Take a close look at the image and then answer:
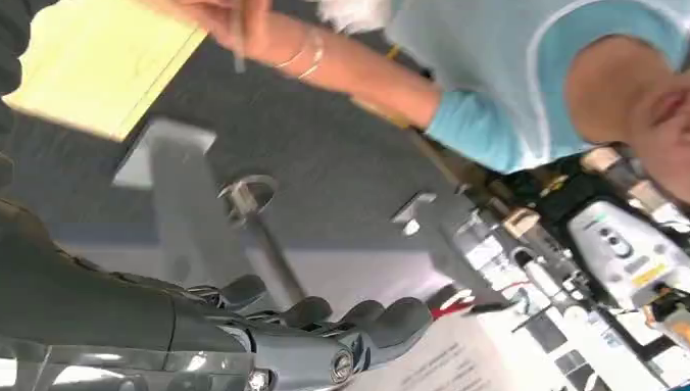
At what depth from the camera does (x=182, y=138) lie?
5.028 ft

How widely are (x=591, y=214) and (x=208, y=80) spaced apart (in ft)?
4.872

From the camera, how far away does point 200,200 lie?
1.445 m

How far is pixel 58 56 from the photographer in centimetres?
41.8

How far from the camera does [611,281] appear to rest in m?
1.677

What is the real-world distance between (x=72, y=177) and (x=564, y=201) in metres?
1.856

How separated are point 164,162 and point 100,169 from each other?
27.1 cm

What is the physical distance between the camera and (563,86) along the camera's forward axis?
24.03 inches

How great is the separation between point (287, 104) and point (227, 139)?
281 millimetres

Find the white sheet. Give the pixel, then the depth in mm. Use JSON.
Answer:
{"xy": [452, 380], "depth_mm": 7017}

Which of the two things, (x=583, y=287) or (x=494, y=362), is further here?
(x=494, y=362)

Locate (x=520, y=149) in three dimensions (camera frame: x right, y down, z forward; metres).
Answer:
(0.259, -0.069, 0.675)

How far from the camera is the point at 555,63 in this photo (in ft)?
1.995

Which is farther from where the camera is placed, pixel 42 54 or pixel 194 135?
pixel 194 135

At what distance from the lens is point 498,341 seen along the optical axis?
685.4 centimetres

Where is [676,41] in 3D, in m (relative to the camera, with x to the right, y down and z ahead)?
(0.420, -0.197, 0.588)

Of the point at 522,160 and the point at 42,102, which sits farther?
the point at 522,160

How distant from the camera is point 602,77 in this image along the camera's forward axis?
0.575 meters
